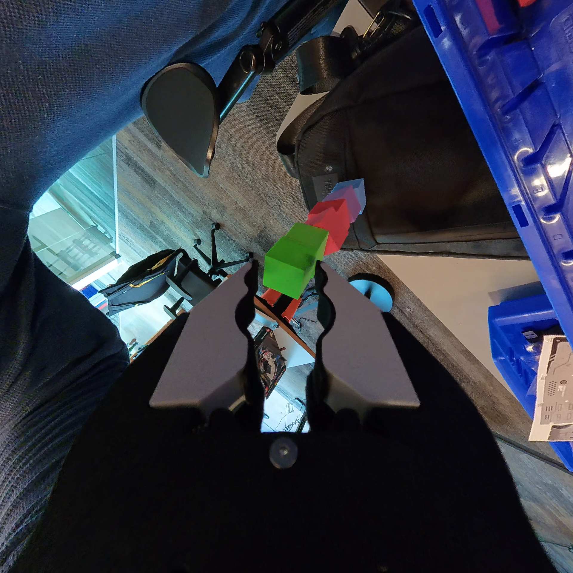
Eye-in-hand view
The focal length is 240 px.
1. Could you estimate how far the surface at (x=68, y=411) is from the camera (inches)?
Maybe 7.5 in.
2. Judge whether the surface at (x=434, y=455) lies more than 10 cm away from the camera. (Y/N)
N
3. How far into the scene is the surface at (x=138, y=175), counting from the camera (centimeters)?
Its depth is about 222.4 cm.
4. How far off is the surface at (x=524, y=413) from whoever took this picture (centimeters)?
Around 184.7 cm.
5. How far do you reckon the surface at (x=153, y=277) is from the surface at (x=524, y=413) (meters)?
Looks like 3.002 m.
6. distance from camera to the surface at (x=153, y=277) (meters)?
About 1.781 m.
